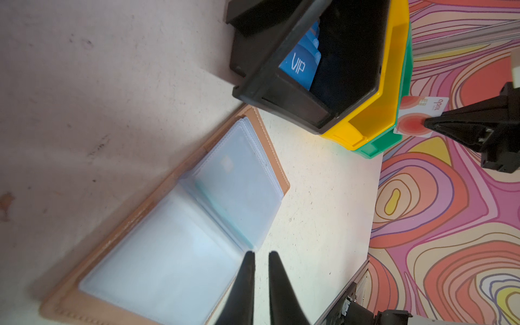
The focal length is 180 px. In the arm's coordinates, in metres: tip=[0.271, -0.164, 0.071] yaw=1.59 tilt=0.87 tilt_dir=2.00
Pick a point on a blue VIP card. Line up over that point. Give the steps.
Blue VIP card: pixel (299, 65)
Going straight down, the gripper lands at: (204, 227)
Error right in the image ≈ 0.100 m
Error up in the image ≈ 0.121 m
Image right, in the arm's axes = (cos(yaw), sin(yaw)) = (cos(1.59), sin(1.59)) = (-0.019, 1.000)
Image up, in the arm's axes = (-sin(yaw), cos(yaw)) = (-1.000, -0.019)
Move = error right × image right + error up × image up = 0.100 × (-0.019, 1.000) + 0.121 × (-1.000, -0.019) = (-0.123, 0.098) m
Goal = tip + move = (0.271, -0.164) + (-0.123, 0.098) = (0.148, -0.066) m
Distance to move = √((-0.123)² + 0.098²) = 0.157 m
Already lined up (within 0.02 m)? 0.157 ≥ 0.02, so no
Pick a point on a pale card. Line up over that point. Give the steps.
Pale card: pixel (416, 112)
Going straight down, the gripper lands at: (204, 227)
Error right in the image ≈ 0.329 m
Error up in the image ≈ 0.090 m
Image right, in the arm's axes = (cos(yaw), sin(yaw)) = (cos(1.59), sin(1.59)) = (-0.019, 1.000)
Image up, in the arm's axes = (-sin(yaw), cos(yaw)) = (-1.000, -0.019)
Move = error right × image right + error up × image up = 0.329 × (-0.019, 1.000) + 0.090 × (-1.000, -0.019) = (-0.096, 0.327) m
Goal = tip + move = (0.271, -0.164) + (-0.096, 0.327) = (0.175, 0.163) m
Distance to move = √((-0.096)² + 0.327²) = 0.341 m
Already lined up (within 0.02 m)? 0.341 ≥ 0.02, so no
